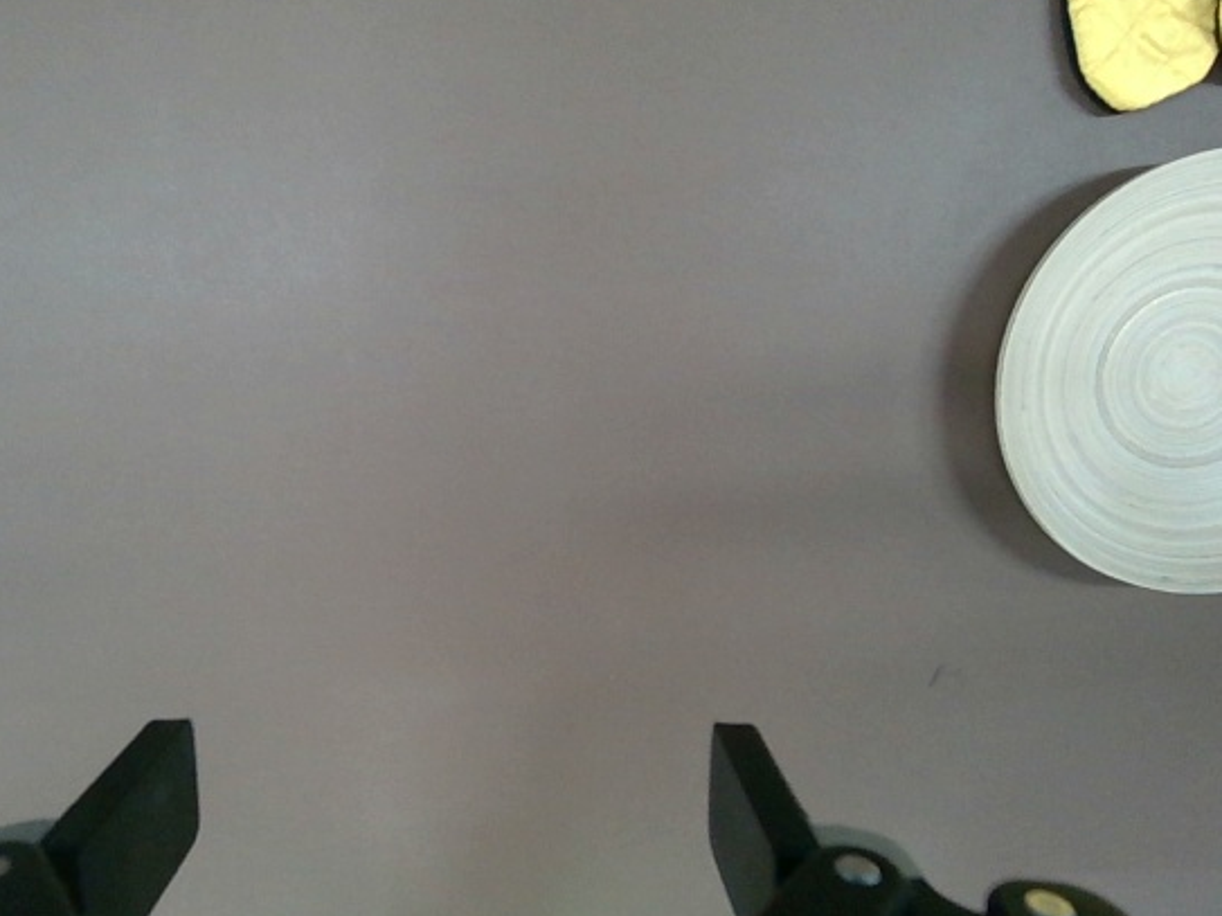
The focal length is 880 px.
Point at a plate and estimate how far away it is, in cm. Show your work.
Location: (1110, 372)
Endpoints: (1109, 194), (1109, 575)
Span in pixels = 575 - 194 = 381 px
Physical span ≈ 26.5 cm
Depth = focal length * physical span / span in pixels = 880 * 26.5 / 381 = 61.2 cm
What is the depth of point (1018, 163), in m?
0.595
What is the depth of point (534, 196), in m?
0.595
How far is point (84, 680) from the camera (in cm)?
65.7
